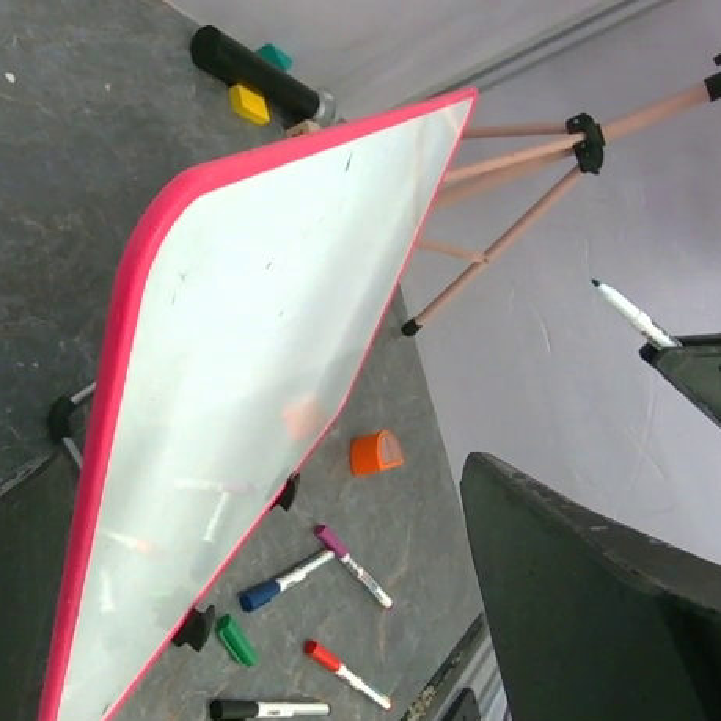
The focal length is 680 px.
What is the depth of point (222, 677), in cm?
45.4
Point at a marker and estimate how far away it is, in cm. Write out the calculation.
Pixel: (633, 314)
Opposite edges: (595, 280), (669, 347)
Span in the image = √((669 − 595)² + (347 − 280)²) = 100 px
Physical span ≈ 5.9 cm
Distance from the camera = focal length × physical span / span in the image = 680 × 5.9 / 100 = 40.1 cm
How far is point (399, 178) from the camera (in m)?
0.37
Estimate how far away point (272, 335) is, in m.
0.28
